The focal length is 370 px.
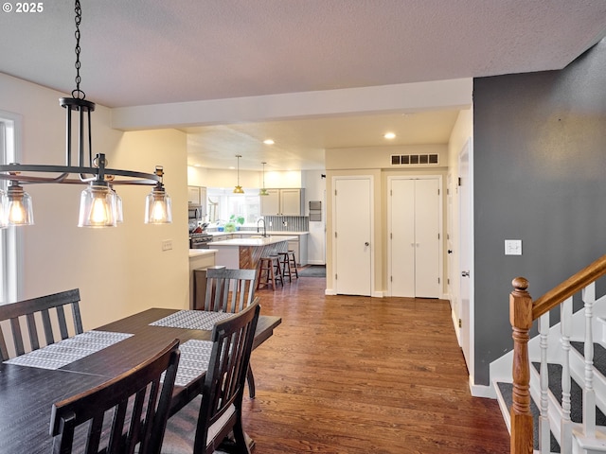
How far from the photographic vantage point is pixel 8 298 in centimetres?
284

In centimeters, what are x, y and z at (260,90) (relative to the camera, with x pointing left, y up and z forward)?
(36, 115, 316)

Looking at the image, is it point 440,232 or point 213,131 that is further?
point 440,232

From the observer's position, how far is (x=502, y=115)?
283cm

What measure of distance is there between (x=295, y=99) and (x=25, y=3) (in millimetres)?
1923

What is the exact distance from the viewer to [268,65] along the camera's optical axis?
8.56 ft

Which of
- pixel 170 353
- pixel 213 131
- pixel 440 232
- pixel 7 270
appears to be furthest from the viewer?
pixel 440 232

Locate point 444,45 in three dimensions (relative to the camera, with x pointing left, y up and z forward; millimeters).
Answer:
(-867, 1110, 2293)

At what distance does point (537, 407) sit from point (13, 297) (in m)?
3.71

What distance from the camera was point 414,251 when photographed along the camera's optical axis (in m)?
6.19

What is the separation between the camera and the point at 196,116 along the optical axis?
11.4 ft

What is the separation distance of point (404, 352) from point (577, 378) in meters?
1.77

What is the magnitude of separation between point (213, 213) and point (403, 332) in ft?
23.7

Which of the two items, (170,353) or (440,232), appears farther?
(440,232)

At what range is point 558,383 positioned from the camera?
7.63 ft

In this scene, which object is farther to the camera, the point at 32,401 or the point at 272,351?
the point at 272,351

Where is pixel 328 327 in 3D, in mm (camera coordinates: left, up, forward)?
(-311, -1251, 4645)

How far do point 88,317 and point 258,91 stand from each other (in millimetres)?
2548

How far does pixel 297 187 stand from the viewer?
32.3 feet

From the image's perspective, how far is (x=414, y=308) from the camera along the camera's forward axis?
554 centimetres

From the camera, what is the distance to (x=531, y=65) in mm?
2613

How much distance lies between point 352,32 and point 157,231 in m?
3.07

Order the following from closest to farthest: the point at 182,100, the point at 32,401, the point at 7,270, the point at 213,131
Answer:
1. the point at 32,401
2. the point at 7,270
3. the point at 182,100
4. the point at 213,131
